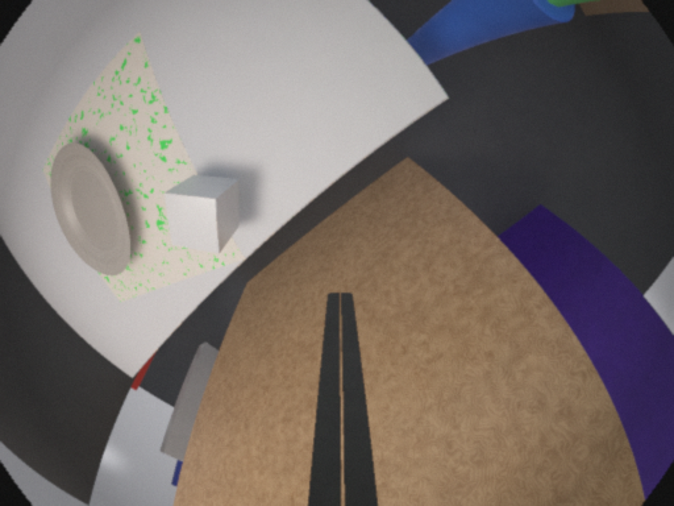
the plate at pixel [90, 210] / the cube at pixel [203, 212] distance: 0.258 m
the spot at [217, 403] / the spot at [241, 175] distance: 0.781 m
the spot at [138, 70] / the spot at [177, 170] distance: 0.130 m
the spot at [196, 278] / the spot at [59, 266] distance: 0.442 m
